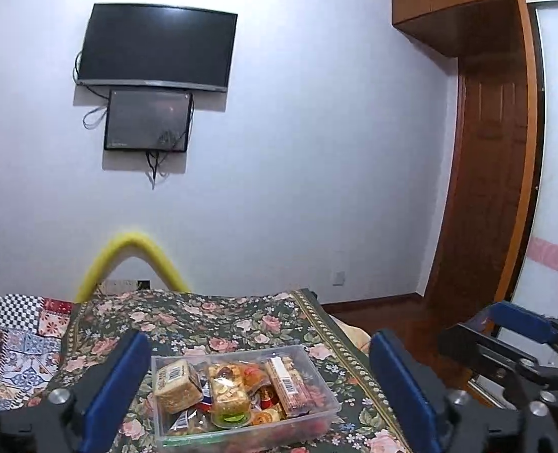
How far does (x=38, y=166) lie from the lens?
1.139 metres

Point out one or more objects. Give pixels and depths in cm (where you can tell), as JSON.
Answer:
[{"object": "wooden door", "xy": [492, 175], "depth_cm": 173.8}, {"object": "clear plastic box", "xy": [323, 419]}, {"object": "tan cake pack", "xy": [174, 379], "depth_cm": 35.8}, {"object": "TV", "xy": [157, 45], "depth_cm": 117.8}, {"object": "long biscuit pack", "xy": [287, 381], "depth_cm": 40.3}, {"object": "nut snack bag", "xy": [229, 390], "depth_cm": 35.5}]

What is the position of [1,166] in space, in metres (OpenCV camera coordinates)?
(-1.348, -0.332, 1.042)

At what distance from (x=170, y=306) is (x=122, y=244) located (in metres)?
0.792

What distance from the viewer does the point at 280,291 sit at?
1.843 meters

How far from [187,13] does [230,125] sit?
2.066 feet

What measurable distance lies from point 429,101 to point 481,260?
118.8 cm

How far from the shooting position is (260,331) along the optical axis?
0.697 meters

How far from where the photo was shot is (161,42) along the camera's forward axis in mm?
1182

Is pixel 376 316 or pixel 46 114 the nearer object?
pixel 46 114

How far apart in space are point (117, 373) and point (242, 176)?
1.529 m

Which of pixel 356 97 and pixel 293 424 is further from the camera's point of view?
pixel 356 97

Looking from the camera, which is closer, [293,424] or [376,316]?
[293,424]

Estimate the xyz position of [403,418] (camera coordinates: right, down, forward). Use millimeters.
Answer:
(45, 66, 88)

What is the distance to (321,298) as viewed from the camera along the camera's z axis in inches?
78.36

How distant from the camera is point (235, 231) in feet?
5.362

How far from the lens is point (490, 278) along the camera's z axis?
1.722m

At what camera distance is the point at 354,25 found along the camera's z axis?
160.7 cm
